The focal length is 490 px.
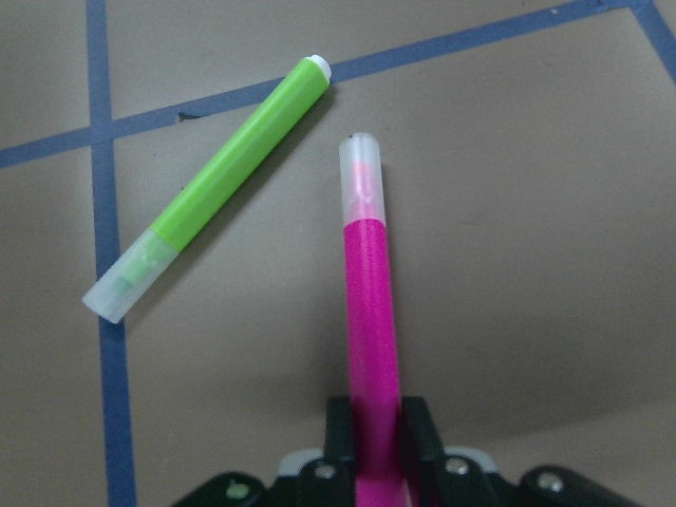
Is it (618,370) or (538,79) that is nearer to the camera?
(618,370)

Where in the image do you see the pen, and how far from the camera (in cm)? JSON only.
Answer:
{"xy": [365, 284], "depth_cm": 16.3}

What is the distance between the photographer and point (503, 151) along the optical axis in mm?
193

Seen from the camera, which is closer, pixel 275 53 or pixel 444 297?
pixel 444 297

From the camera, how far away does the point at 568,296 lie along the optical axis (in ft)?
0.562

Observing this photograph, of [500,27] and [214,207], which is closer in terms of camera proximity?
[214,207]

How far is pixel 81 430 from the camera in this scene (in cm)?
17.7

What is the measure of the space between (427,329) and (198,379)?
8.5cm

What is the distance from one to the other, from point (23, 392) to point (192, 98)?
0.138 meters

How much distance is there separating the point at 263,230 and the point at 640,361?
14.1cm

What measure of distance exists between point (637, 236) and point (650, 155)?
34 millimetres

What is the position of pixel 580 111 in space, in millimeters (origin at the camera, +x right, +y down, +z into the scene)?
(95, -56, 194)

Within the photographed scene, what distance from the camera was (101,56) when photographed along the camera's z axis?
0.236 m

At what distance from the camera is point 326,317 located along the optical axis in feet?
0.590

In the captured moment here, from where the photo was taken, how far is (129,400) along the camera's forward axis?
179 mm

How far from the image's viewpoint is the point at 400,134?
201mm

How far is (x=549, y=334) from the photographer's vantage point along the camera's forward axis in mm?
168

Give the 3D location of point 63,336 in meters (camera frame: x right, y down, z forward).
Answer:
(-0.107, 0.032, 0.190)
